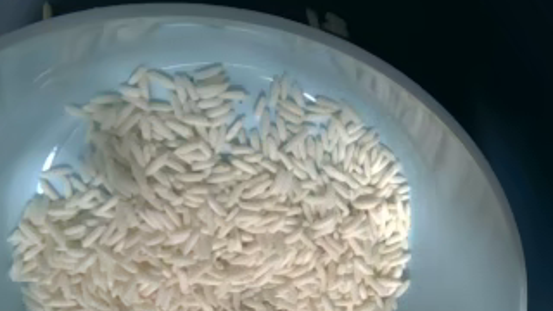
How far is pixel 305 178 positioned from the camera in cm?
13.4

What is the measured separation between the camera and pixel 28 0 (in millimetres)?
133

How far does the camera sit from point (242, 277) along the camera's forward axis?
0.14 metres

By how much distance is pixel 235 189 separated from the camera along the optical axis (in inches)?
5.33

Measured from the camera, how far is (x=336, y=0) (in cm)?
13.1

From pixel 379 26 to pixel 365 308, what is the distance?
68 mm

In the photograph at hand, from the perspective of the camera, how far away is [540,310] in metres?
0.11

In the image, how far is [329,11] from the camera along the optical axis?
13.1cm

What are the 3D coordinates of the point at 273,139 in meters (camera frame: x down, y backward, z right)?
(-0.004, -0.133, 0.000)

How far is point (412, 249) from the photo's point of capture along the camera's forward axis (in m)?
0.13

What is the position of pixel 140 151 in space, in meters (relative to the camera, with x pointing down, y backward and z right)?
(-0.001, -0.136, -0.031)

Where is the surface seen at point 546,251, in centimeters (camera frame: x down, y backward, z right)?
(1.9, -10.7, 5.5)

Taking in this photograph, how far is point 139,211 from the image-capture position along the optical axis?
139 millimetres
